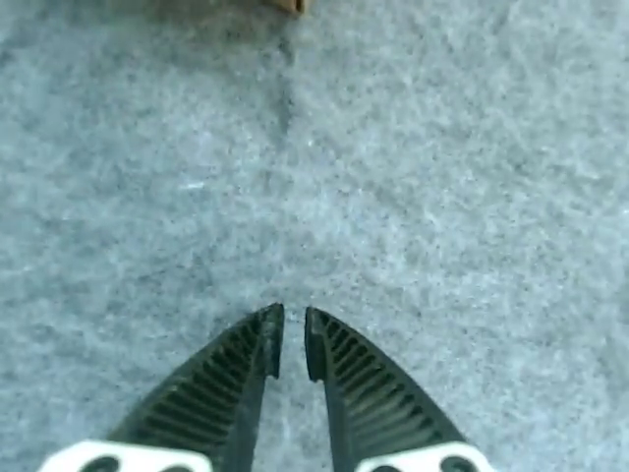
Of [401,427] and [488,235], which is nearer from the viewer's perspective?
[401,427]

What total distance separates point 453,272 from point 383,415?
6.4 cm

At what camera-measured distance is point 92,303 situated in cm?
12.6

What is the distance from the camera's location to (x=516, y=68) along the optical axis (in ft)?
0.49

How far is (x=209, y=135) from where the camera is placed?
13.6 cm

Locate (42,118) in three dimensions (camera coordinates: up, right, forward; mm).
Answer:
(35, -84, 132)

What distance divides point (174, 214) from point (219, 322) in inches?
1.35

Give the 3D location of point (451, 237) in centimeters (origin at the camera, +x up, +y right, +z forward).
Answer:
(0.0, 4.0, 14.0)

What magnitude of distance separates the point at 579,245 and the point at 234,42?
128 millimetres

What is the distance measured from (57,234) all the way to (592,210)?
6.49 inches

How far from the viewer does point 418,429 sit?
0.271 feet

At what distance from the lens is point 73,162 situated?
131 millimetres

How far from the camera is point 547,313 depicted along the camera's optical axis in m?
0.14

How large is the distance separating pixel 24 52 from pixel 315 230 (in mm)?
104

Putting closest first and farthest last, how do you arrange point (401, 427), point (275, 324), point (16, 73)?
1. point (401, 427)
2. point (275, 324)
3. point (16, 73)

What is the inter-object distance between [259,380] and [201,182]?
0.06 metres

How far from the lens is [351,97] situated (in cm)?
14.2

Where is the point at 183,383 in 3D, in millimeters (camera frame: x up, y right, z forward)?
(-30, -29, 91)

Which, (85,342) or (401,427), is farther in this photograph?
(85,342)

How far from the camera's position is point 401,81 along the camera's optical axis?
0.14 metres

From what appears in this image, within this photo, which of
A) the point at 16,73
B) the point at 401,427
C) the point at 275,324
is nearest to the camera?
the point at 401,427

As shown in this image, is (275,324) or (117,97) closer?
(275,324)

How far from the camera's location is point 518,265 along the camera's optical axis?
14.1cm
